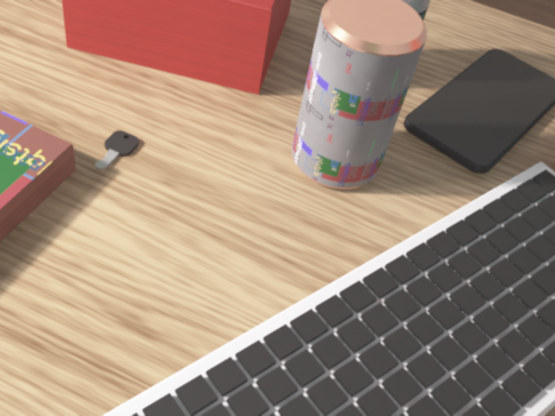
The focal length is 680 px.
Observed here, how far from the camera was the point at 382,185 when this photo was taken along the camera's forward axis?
49.3 centimetres

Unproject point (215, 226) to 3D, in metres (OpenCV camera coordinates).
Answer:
(-0.041, 0.012, 0.444)

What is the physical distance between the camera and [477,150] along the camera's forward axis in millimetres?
521

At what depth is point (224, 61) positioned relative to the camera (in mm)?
524

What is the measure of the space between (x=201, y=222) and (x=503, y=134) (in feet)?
0.838

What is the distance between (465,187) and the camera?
19.83 inches

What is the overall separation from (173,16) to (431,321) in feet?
0.944

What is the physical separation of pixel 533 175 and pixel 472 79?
12.0 cm

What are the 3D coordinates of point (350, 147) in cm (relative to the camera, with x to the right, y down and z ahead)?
(4.8, -4.0, 44.9)

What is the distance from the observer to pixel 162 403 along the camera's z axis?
341 mm

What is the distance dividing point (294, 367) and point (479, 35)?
1.373 ft

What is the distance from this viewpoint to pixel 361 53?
15.59 inches

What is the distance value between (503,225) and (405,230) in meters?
0.066

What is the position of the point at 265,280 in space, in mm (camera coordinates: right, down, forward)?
(-7, 45, 421)

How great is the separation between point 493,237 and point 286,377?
17.9cm

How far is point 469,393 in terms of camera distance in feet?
1.224

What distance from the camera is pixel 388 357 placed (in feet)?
1.239

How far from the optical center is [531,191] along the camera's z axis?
485mm
